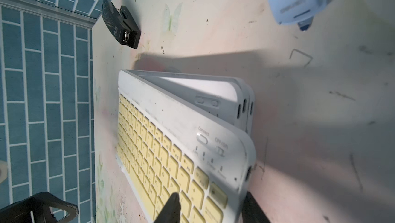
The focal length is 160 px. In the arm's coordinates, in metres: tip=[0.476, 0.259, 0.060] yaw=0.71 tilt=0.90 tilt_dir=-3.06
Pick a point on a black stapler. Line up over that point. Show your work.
Black stapler: pixel (121, 25)
Where the gripper would land: (207, 197)
Offset right in the picture ≈ -0.206 m
Offset up in the picture ≈ 0.177 m
Picture right, in the arm's axes = (cos(yaw), sin(yaw)) = (cos(0.71), sin(0.71)) = (0.758, 0.652)
Picture up, in the arm's axes = (-sin(yaw), cos(yaw)) = (-0.652, 0.758)
Move = offset right × picture right + offset up × picture up = -0.206 × (0.758, 0.652) + 0.177 × (-0.652, 0.758) = (-0.272, 0.000) m
New position = tip + move = (0.476, 0.259) + (-0.272, 0.000) = (0.204, 0.259) m
Length of the move = √((-0.272)² + 0.000²) = 0.272 m
Already lined up (within 0.02 m)? 0.272 ≥ 0.02, so no
